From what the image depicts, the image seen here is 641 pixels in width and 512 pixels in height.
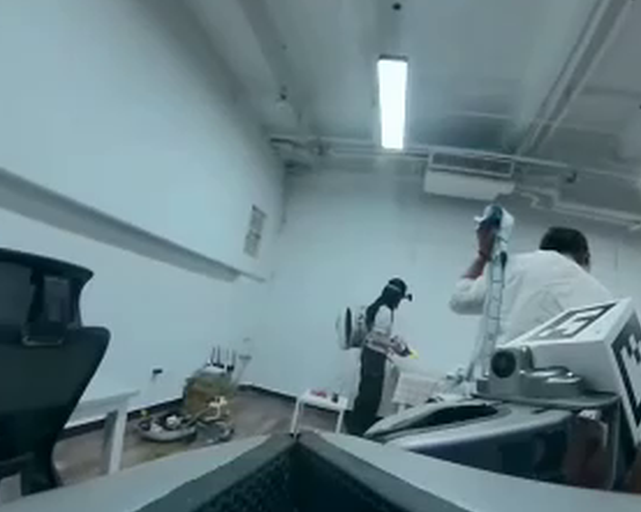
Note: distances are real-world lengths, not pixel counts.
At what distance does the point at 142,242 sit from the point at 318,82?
2.10m

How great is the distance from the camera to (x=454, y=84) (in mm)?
2865

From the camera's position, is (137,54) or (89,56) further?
(137,54)

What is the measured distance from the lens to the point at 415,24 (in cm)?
233.2

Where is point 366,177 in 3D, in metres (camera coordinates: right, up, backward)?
(0.583, 0.982, -4.313)

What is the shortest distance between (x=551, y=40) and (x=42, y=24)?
3.24m

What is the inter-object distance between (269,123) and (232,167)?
2.540 feet

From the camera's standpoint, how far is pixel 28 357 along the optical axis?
55.3 centimetres

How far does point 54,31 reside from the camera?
1243 mm

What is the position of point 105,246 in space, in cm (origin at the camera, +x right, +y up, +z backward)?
(-133.1, 6.3, -192.8)

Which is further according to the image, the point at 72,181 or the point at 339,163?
the point at 339,163

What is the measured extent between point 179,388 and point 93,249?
1622mm

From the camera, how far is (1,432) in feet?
1.73

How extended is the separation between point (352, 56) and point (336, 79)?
32.2 centimetres

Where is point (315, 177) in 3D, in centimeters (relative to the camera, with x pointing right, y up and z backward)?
(-5.2, 101.1, -442.2)

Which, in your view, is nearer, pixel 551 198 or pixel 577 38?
pixel 577 38

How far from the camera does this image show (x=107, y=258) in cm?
195.7

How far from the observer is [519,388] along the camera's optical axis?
0.20 m

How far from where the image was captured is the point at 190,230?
263.6 centimetres

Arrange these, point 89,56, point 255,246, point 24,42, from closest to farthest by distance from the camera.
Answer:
1. point 24,42
2. point 89,56
3. point 255,246

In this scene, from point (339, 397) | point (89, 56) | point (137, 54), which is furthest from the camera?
point (339, 397)

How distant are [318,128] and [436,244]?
1899mm

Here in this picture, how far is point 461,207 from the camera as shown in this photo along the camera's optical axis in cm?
407.2
